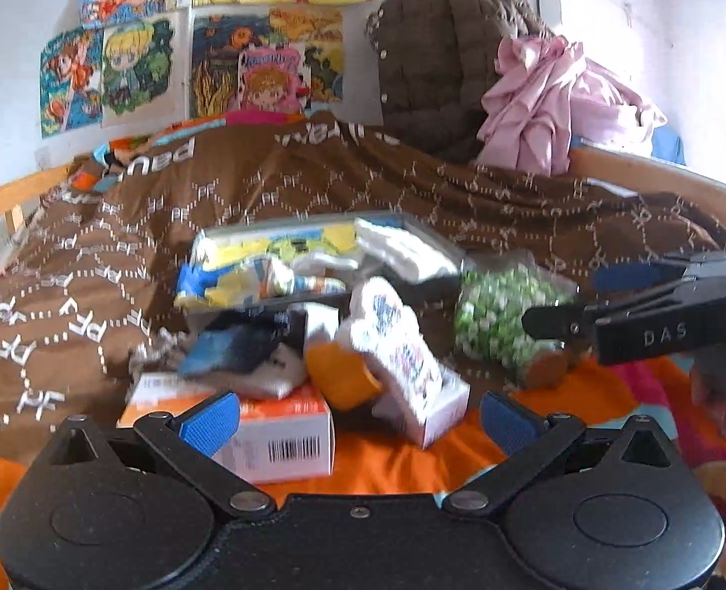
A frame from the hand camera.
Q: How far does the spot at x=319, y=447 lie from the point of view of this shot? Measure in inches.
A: 8.1 in
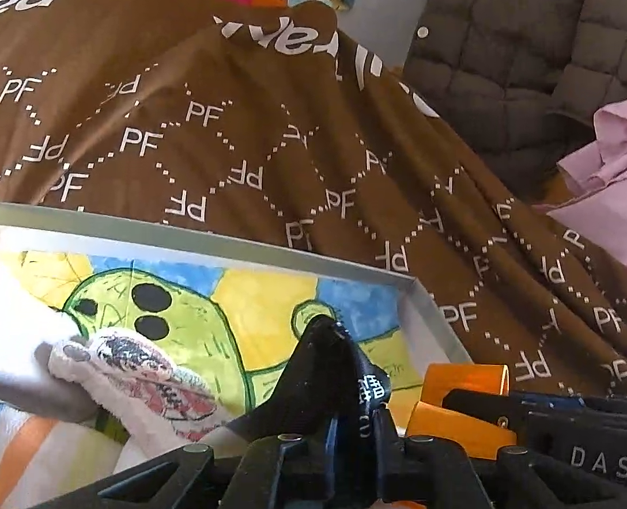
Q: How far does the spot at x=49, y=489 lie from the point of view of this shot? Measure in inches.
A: 4.1 in
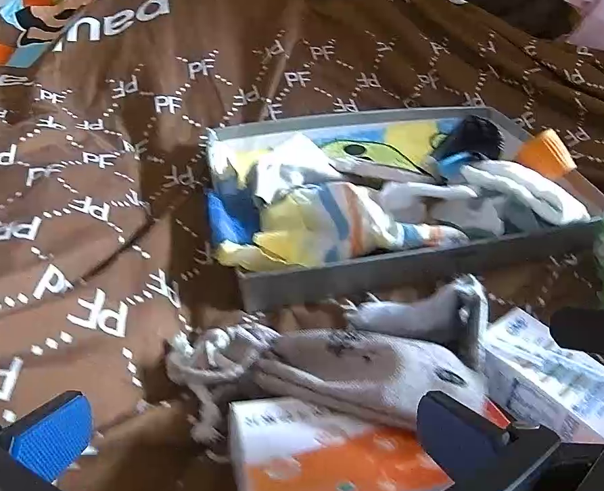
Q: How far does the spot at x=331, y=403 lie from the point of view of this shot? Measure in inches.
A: 8.8 in
